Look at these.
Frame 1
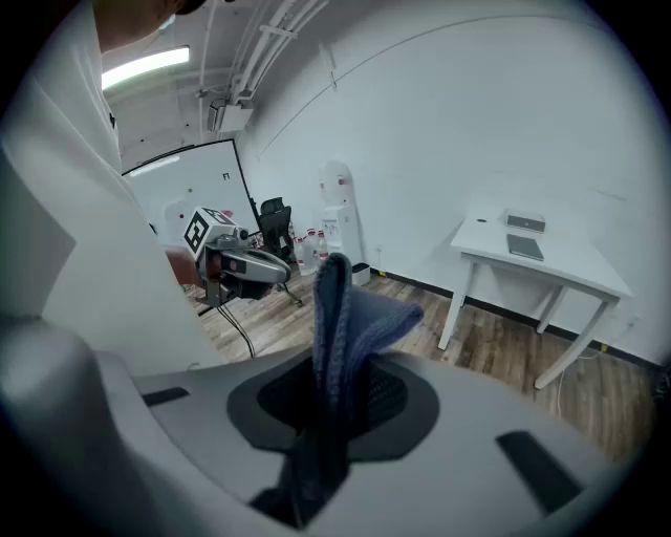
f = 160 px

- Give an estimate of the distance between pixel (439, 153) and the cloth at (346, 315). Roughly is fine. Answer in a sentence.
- The cloth at (346, 315) lies at a distance from pixel (439, 153) of about 120cm.
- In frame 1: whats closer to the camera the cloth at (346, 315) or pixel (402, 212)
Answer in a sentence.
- Comparing the cloth at (346, 315) with pixel (402, 212), the nearer to the camera is the cloth at (346, 315).
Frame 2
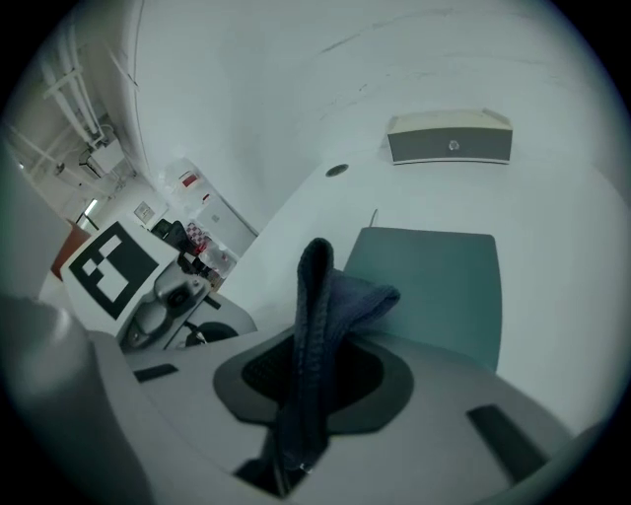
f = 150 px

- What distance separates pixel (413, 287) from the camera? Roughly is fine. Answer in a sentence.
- Pixel (413, 287) sits 11cm from the camera.
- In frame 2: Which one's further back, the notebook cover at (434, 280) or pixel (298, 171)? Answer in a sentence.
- Between the notebook cover at (434, 280) and pixel (298, 171), the object deeper in the scene is pixel (298, 171).
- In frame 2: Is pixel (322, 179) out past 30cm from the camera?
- yep
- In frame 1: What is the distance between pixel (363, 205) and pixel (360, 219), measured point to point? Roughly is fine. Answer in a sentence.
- Taking depth into account, pixel (363, 205) and pixel (360, 219) are 16cm apart.
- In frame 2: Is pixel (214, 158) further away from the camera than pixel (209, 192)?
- nope
